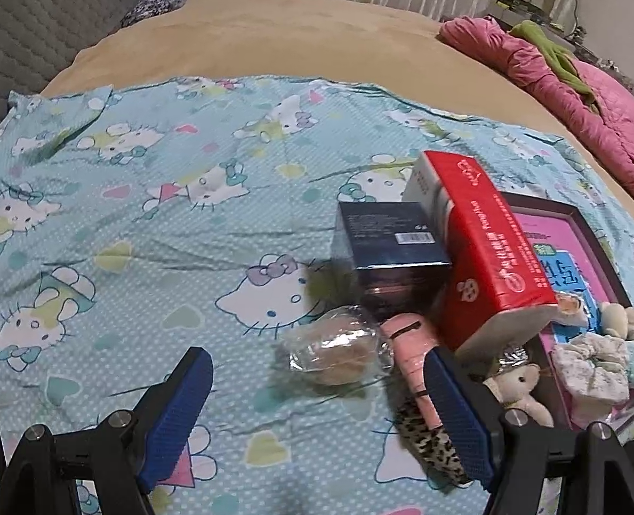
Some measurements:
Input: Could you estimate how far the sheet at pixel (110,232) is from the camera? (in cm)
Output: Approximately 26.9 centimeters
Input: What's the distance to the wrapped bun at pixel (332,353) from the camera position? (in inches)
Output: Approximately 8.1 inches
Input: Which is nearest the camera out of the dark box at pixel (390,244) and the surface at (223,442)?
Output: The surface at (223,442)
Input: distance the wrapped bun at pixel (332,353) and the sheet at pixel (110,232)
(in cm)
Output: Approximately 23.5 centimeters
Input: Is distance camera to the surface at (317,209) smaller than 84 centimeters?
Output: Yes
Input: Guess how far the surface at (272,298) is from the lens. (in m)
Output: Approximately 0.265 meters
